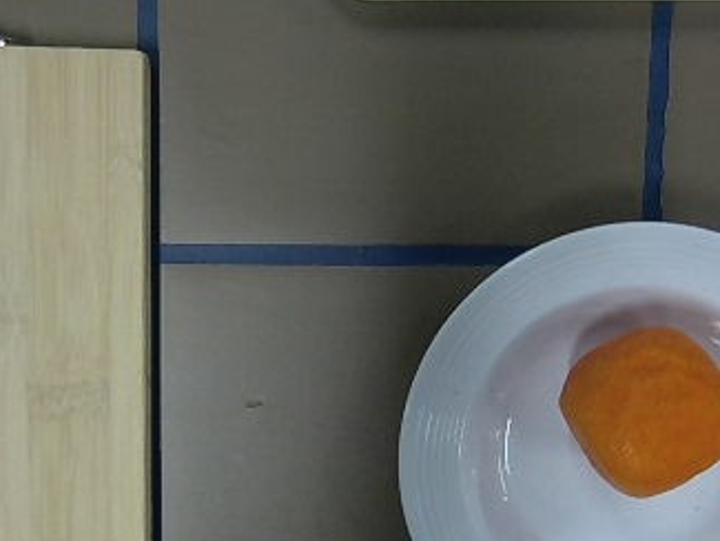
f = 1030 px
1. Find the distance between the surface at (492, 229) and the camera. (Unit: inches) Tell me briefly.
It's 19.4 in away.
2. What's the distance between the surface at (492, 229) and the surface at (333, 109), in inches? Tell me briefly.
I'd say 3.7 in.
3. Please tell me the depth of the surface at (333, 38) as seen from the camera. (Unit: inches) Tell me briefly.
Looks like 18.9 in.
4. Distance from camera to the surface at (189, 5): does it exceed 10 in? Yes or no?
yes
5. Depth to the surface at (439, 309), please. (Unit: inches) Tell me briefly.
About 19.5 in from the camera.
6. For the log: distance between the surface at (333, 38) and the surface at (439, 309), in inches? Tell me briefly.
approx 5.4 in
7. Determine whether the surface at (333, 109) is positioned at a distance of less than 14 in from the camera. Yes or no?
no
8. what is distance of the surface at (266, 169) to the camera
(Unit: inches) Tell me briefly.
Around 19.1 in.
